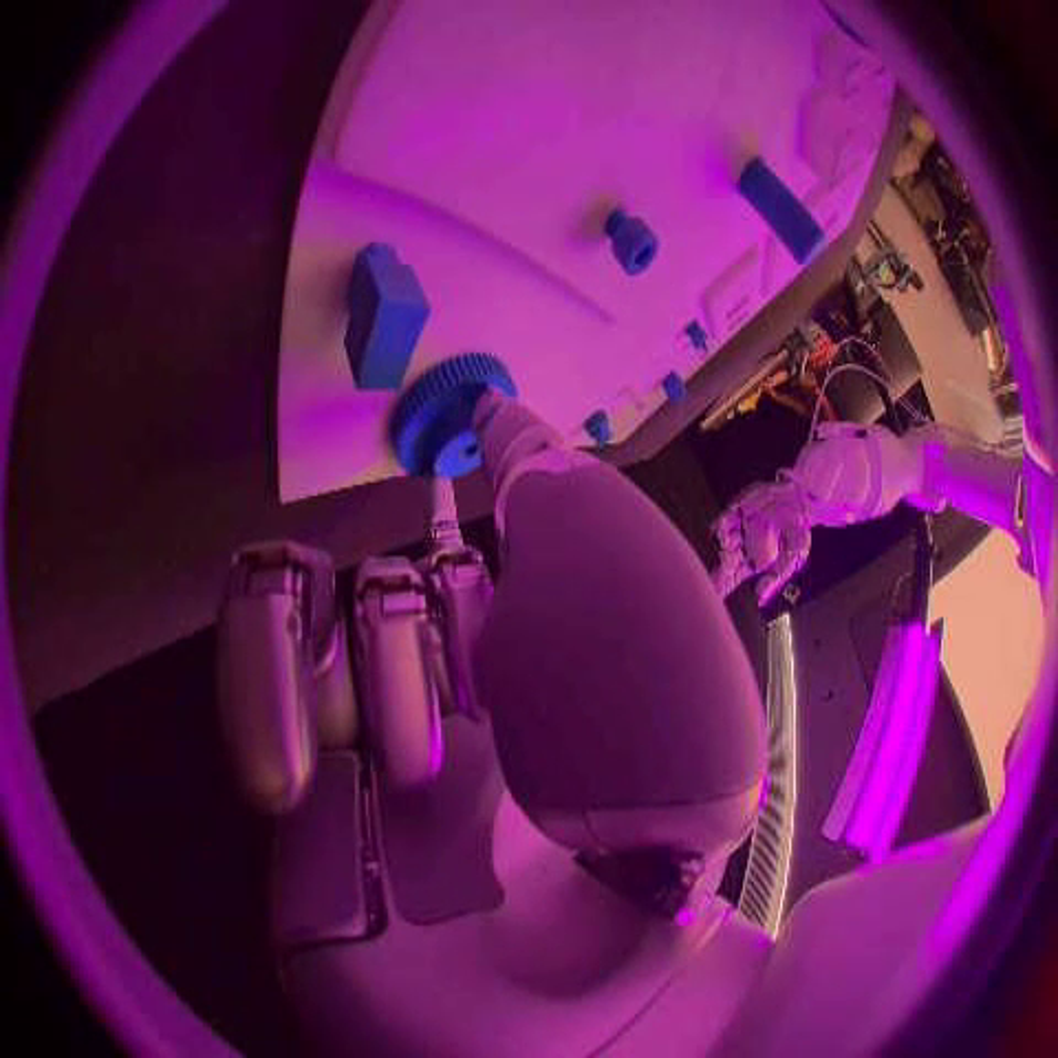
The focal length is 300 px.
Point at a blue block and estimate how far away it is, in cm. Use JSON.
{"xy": [386, 303], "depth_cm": 5.1}
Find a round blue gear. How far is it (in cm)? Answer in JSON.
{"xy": [430, 424], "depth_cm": 12.8}
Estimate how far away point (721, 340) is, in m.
0.258
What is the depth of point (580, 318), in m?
0.129
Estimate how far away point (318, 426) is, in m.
0.095
